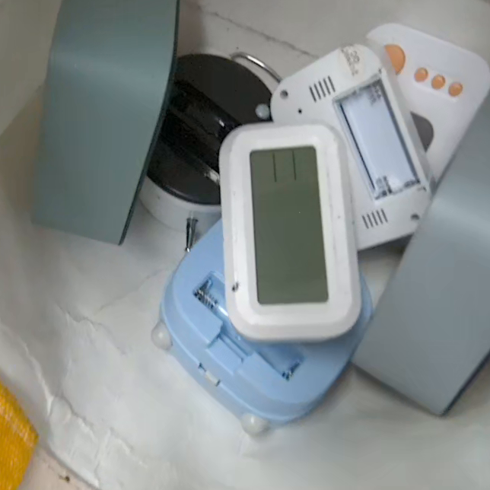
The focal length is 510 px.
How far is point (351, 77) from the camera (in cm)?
23.3
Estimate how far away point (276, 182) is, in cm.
22.0
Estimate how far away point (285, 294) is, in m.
0.209
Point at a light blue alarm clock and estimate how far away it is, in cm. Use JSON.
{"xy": [270, 383], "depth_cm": 22.5}
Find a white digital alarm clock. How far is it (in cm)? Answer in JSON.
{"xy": [290, 256], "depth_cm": 21.2}
